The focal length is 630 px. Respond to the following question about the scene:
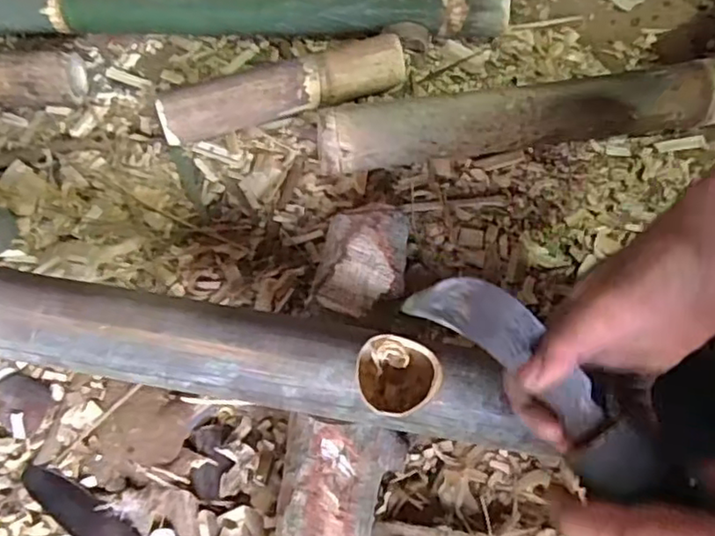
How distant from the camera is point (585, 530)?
355mm

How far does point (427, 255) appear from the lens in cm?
61.3

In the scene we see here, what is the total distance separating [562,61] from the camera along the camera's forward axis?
70.1cm

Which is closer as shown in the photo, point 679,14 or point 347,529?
point 347,529

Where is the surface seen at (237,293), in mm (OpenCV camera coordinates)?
(-112, 23, 581)

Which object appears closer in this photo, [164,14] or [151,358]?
[151,358]

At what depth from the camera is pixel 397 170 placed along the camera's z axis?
641 mm

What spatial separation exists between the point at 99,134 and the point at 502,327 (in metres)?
0.486

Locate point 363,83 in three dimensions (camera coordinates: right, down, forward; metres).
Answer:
(0.006, -0.192, 0.641)

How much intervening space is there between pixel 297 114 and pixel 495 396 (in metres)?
0.356

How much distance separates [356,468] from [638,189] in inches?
15.62

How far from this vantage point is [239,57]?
700 millimetres

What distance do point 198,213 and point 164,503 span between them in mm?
269

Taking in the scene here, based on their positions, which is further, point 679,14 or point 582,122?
point 679,14

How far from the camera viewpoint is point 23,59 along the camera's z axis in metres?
0.624

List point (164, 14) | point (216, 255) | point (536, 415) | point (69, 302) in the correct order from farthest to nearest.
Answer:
point (164, 14) → point (216, 255) → point (69, 302) → point (536, 415)

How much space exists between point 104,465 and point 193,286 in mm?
171

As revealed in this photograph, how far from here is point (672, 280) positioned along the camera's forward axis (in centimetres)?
33.3

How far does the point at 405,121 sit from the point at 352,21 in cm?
16.0

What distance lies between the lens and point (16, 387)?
0.544 metres

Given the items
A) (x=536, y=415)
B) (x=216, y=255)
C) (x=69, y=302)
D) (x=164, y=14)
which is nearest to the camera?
(x=536, y=415)

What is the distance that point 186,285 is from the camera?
590mm

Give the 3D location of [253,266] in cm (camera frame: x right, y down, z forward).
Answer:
(-10.0, -0.2, 59.7)
